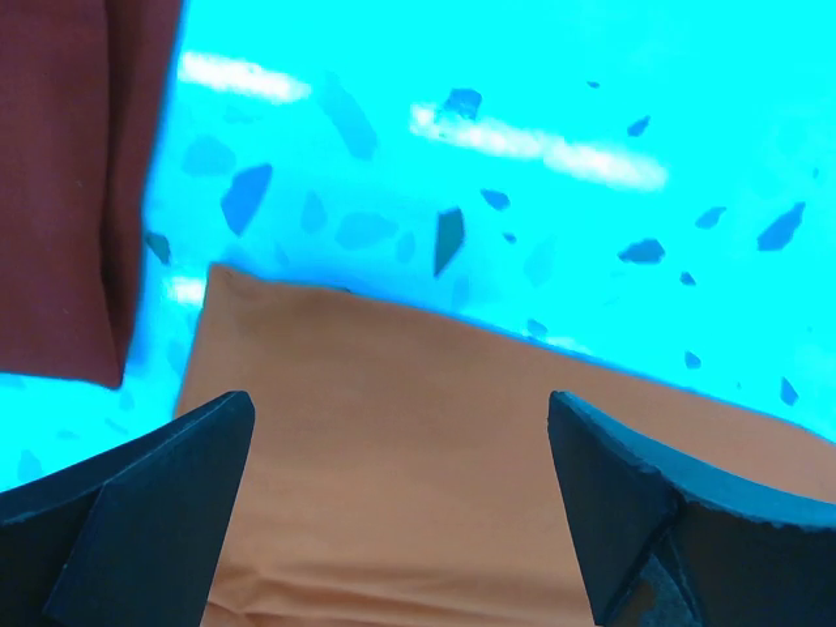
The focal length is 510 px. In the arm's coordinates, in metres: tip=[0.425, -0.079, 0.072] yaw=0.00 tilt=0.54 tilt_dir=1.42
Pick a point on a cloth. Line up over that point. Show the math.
Cloth: pixel (399, 503)
Where the gripper would land: (391, 335)
Error right in the picture: about 0.002 m
Error up in the picture: about -0.081 m
Picture right, in the arm's axes = (cos(yaw), sin(yaw)) = (cos(0.00), sin(0.00)) = (1.000, 0.000)
Picture up, in the arm's axes = (-sin(yaw), cos(yaw)) = (0.000, 1.000)
Move = error right * picture right + error up * picture up = 0.002 * (1.000, 0.000) + (-0.081) * (0.000, 1.000) = (0.002, -0.081) m
Target = tip + move = (0.425, -0.079) + (0.002, -0.081) = (0.427, -0.160) m
Length of the move = sqrt(0.002^2 + (-0.081)^2) = 0.081 m
Lined up before moving (within 0.02 m)? 0.081 >= 0.02, so no
